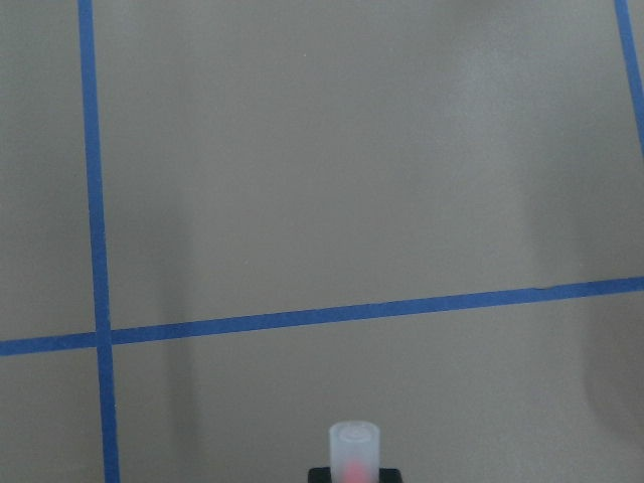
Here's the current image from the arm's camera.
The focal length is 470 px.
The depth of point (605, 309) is 33 centimeters.
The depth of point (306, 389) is 32 centimeters.
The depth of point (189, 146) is 33 centimeters.
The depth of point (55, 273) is 32 centimeters.
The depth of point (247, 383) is 32 centimeters.
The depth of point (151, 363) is 32 centimeters.
